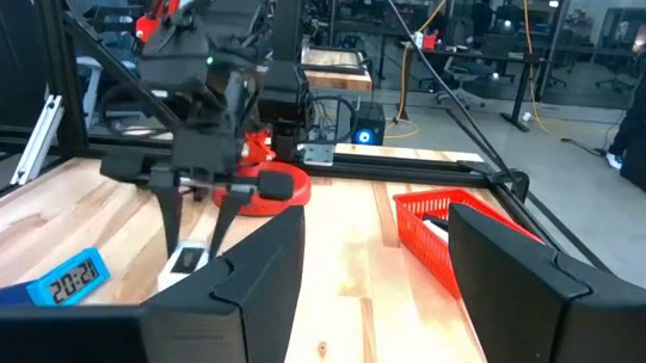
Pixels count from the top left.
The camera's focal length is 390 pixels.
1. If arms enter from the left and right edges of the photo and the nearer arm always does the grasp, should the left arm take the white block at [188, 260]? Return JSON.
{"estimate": "yes"}
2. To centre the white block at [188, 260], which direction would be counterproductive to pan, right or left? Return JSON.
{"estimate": "right"}
